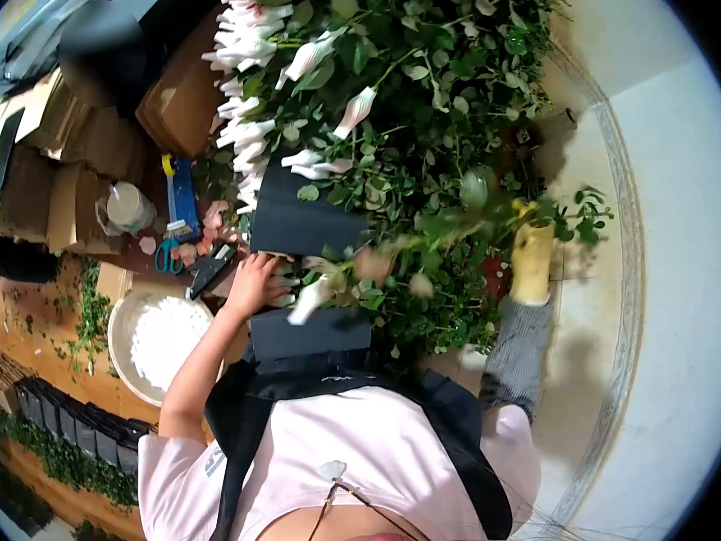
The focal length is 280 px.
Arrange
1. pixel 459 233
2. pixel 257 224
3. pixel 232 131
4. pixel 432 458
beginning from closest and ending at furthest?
pixel 432 458 < pixel 459 233 < pixel 232 131 < pixel 257 224

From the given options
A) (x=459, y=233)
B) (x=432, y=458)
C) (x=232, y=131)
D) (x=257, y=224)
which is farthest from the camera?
(x=257, y=224)

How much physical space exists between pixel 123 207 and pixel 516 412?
2.445 ft

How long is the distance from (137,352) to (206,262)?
2.781 feet

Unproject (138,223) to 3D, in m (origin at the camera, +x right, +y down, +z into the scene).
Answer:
(-0.454, -0.098, 0.428)

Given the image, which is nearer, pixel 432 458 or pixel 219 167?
pixel 432 458

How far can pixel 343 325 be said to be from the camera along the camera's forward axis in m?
0.485

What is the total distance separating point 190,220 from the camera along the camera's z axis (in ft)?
1.790

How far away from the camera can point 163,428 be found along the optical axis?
11.21 inches

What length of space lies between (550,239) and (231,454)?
0.495 m

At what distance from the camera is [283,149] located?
55.3cm

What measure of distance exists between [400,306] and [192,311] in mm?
915

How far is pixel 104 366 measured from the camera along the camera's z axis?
96.4cm

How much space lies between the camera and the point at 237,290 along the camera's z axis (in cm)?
47.4

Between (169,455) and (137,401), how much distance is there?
1383mm

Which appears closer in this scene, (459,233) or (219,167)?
(459,233)

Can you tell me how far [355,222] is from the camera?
0.614m

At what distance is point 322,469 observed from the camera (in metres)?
0.191

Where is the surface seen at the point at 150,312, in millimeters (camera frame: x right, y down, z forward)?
(-934, 192, 971)

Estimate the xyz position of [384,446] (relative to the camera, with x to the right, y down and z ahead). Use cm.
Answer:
(2.5, 15.9, 21.3)

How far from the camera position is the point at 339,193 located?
59.5cm

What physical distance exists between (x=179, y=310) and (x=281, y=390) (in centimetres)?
102.8

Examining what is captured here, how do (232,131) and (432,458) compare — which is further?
(232,131)
